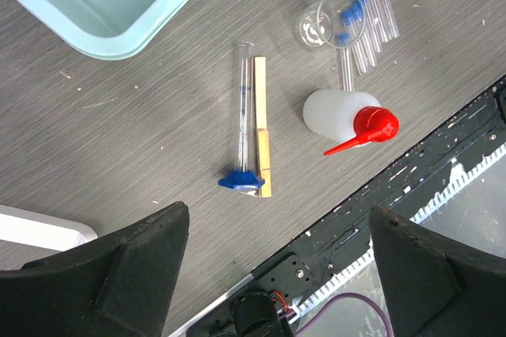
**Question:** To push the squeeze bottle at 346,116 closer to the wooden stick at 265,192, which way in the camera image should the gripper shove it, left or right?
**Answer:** left

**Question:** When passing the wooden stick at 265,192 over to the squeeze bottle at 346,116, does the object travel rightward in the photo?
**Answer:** yes

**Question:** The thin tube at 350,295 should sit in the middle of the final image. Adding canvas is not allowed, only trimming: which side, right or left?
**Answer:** left

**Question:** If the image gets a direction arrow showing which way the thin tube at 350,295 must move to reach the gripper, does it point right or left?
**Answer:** left

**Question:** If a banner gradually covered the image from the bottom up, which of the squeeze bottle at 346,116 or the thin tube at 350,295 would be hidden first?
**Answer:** the thin tube

